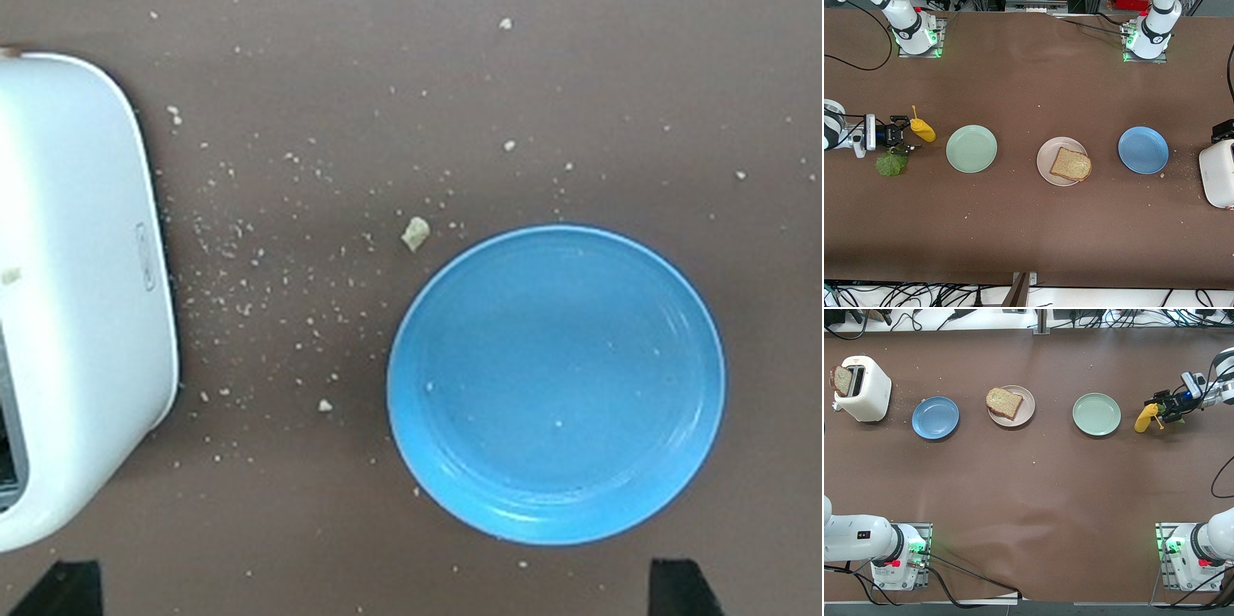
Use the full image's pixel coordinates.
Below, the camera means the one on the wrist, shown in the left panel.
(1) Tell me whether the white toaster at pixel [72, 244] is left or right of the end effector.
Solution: left
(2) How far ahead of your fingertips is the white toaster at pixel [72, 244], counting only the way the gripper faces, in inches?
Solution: 10.1
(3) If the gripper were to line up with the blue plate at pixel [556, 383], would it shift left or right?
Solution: right
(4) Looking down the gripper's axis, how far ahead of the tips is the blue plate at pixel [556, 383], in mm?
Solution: 393
